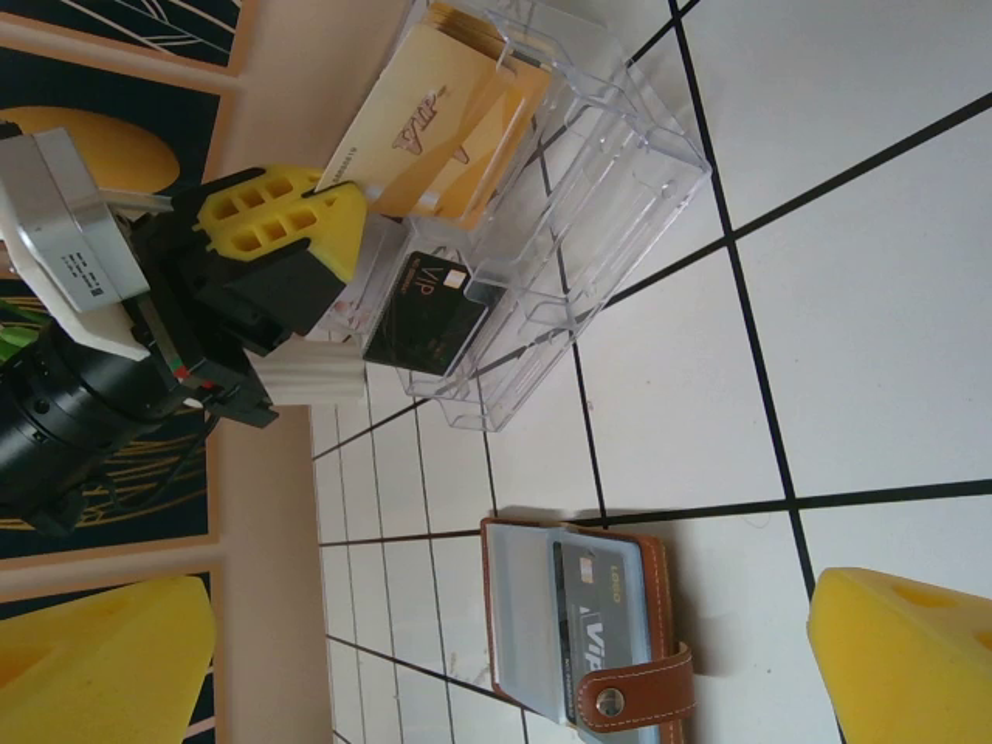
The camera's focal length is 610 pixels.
**Question:** Estimate the camera's range to the black VIP card.
**Answer:** 32.4 cm.

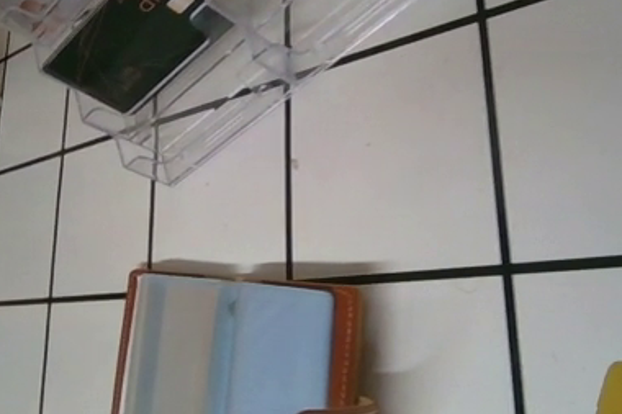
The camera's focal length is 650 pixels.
**Question:** Estimate the camera's range to the black card.
**Answer:** 31.1 cm.

